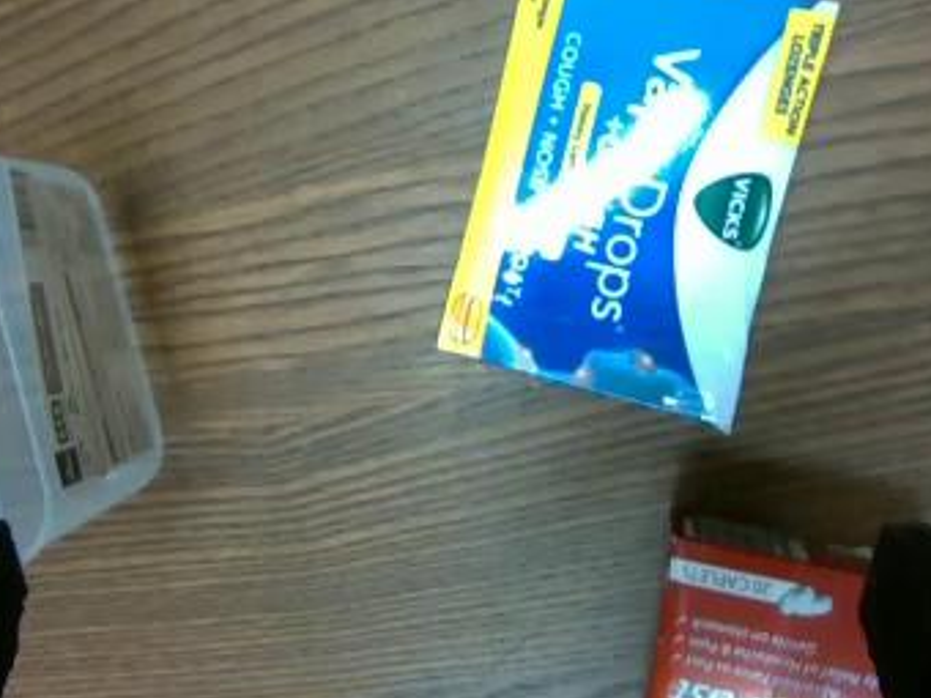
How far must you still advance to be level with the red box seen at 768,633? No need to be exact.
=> about 9 cm
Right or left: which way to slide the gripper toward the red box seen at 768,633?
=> right
